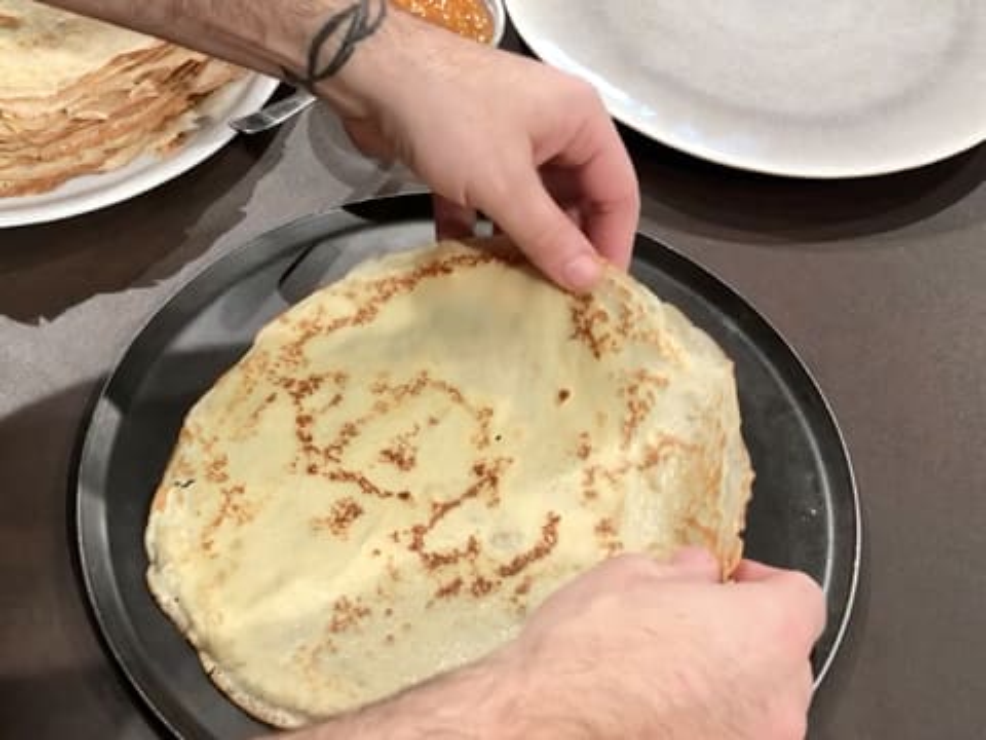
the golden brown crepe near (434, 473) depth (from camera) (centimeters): 82
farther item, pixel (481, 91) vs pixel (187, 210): pixel (187, 210)
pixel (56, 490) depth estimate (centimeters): 86
